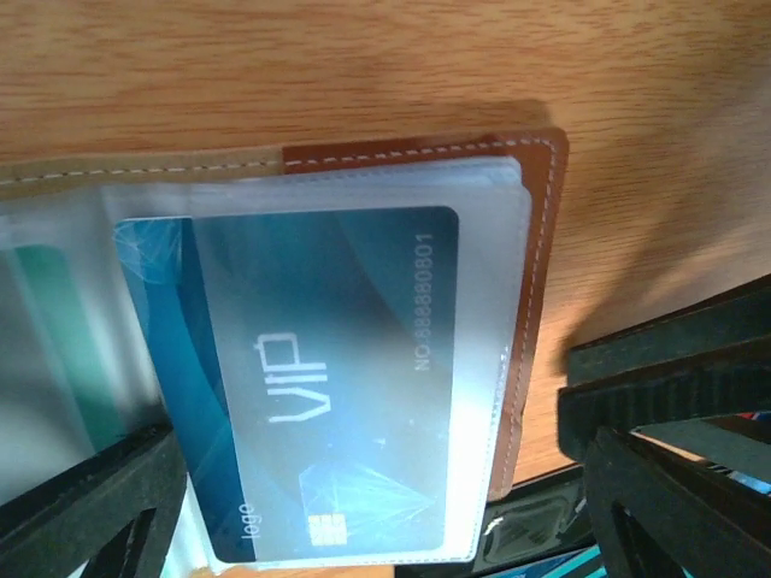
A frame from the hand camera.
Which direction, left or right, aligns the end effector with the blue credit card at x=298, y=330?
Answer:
Going by the photo, left.
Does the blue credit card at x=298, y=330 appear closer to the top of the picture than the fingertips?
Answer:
Yes.
